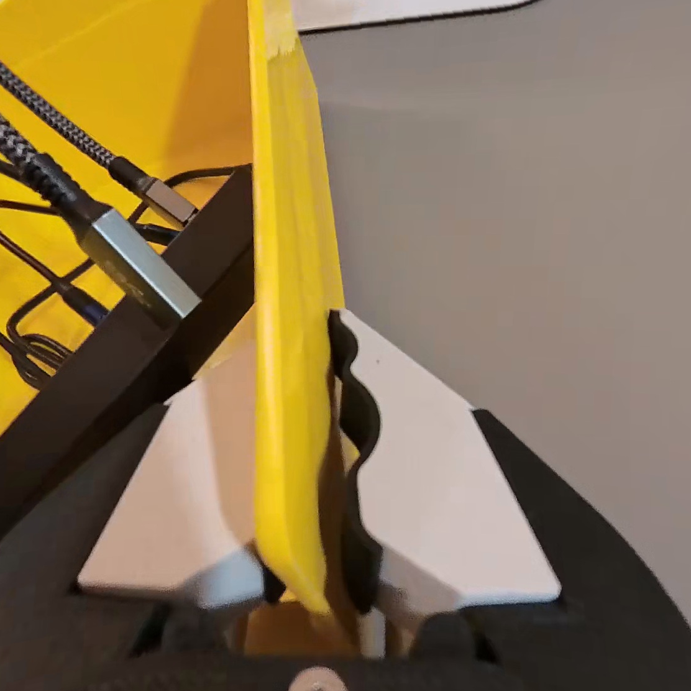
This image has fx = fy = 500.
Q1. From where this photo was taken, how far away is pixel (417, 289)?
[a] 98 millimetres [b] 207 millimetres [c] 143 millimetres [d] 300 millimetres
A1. [b]

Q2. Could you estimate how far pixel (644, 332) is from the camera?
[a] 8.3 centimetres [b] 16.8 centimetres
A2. [b]

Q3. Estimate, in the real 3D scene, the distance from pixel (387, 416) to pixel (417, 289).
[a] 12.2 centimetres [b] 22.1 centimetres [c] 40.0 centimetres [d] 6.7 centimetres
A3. [a]

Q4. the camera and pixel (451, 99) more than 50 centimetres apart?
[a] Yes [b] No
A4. [b]

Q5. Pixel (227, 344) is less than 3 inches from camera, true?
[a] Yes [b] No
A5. [b]

